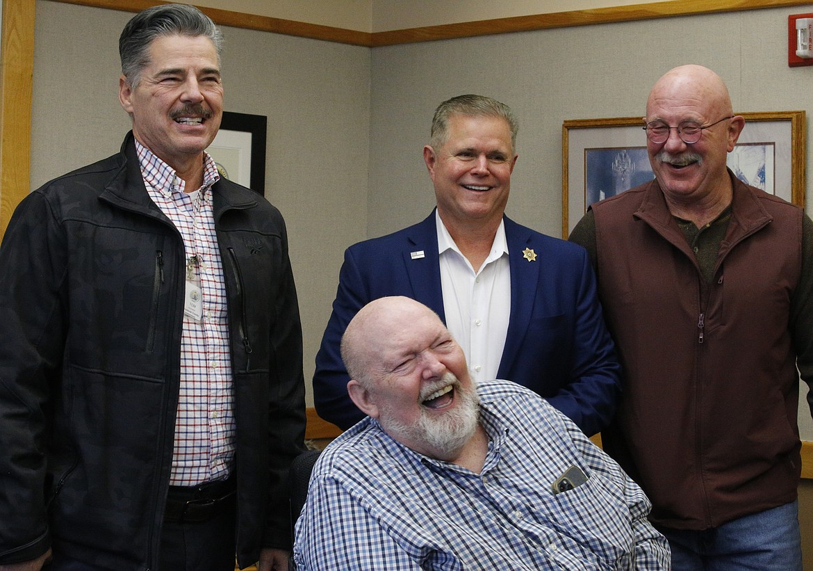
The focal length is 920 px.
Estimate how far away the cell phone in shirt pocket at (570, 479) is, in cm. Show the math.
Edges: (552, 491), (585, 473)
True size ≈ 8.3 cm
Size in pixels = √((585 − 552)² + (491 − 473)²) = 38 px
Distance from the camera = focal length × true size ÷ size in pixels = 920 × 8.3 ÷ 38 = 200.9 cm
